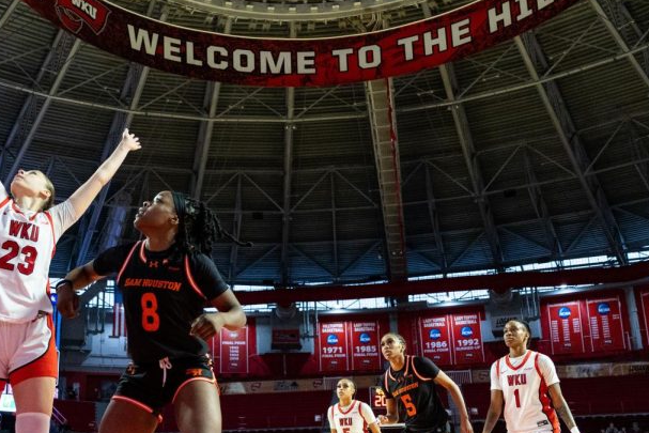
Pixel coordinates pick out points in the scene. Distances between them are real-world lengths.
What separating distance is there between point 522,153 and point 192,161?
10783 mm

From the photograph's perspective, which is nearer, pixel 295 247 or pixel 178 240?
pixel 178 240

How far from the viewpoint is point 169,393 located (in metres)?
3.79

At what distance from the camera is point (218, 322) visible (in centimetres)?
360

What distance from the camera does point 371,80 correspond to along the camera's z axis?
58.4 ft

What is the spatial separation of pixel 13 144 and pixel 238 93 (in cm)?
667

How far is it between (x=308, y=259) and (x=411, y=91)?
35.4 feet

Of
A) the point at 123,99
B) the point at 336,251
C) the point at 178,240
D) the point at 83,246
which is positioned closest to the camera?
the point at 178,240

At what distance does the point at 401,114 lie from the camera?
25.5 meters

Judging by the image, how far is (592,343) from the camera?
109 ft

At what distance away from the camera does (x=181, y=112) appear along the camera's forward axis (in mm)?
23187

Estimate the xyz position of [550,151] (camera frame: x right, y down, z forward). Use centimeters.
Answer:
(727, -207, 2709)

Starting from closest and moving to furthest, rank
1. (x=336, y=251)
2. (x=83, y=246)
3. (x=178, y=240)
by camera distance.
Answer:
1. (x=178, y=240)
2. (x=83, y=246)
3. (x=336, y=251)

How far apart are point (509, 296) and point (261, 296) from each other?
34.5 ft

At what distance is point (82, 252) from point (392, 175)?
10945 millimetres

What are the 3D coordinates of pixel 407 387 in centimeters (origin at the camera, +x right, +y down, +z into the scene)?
(77, 160, 741)

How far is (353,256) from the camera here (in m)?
32.9

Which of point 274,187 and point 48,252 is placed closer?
point 48,252

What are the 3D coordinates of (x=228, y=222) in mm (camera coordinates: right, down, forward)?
(-3540, 246, 28786)

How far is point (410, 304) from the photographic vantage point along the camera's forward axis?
35.0 m

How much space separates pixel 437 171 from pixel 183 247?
80.6 feet

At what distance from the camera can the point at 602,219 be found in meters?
28.8
